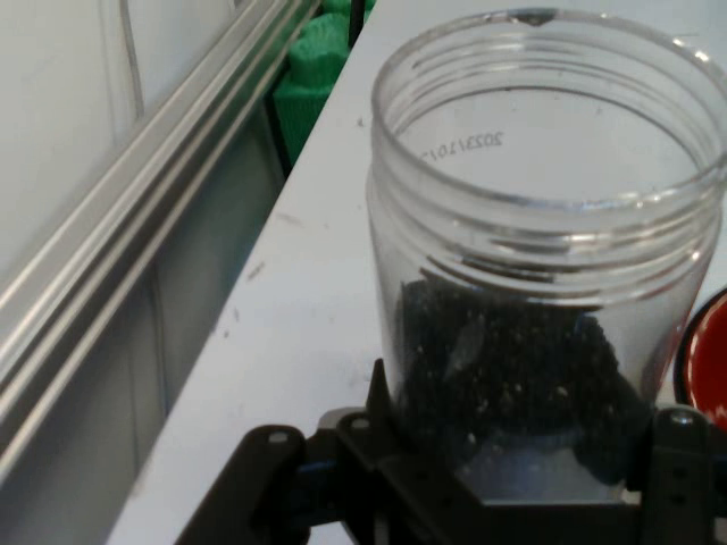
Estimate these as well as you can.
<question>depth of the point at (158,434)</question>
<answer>Roughly 0.738 meters</answer>
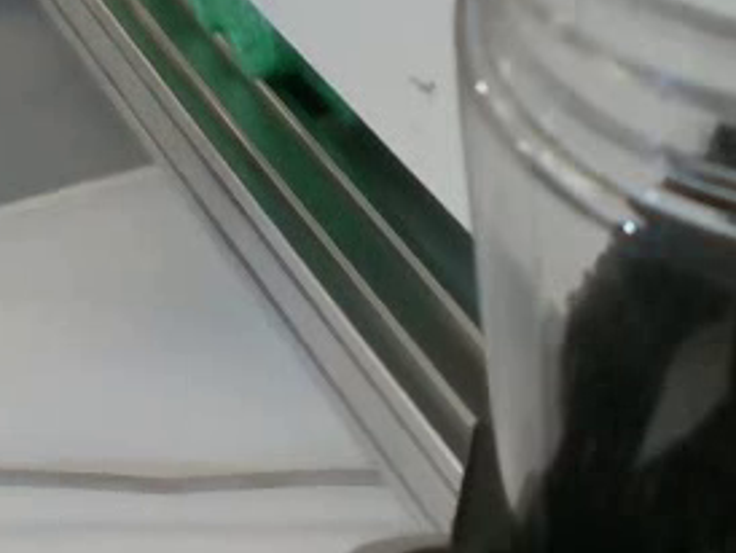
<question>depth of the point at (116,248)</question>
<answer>Roughly 0.854 meters</answer>
